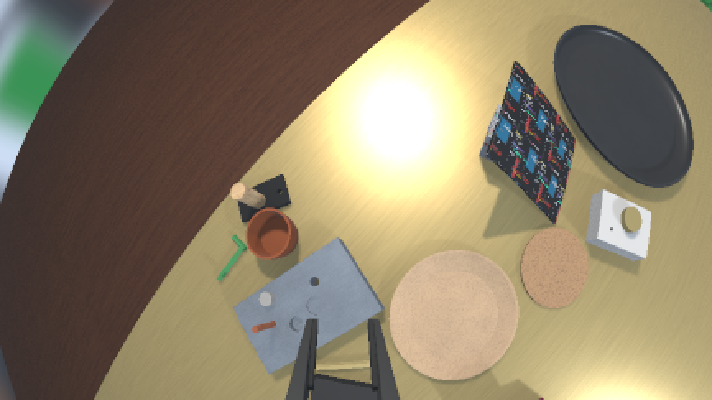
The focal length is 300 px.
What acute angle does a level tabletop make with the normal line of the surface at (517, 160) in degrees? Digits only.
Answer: 52
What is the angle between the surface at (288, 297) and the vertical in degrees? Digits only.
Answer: 90
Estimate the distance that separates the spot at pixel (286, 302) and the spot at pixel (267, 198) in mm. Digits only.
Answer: 131
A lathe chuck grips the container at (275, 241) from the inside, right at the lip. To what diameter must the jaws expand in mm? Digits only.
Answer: 53
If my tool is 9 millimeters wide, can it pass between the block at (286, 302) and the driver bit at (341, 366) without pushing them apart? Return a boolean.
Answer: true
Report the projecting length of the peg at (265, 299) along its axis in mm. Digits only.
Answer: 9
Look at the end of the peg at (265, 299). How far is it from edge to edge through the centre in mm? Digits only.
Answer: 16
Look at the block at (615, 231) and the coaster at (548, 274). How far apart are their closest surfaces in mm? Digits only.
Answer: 8
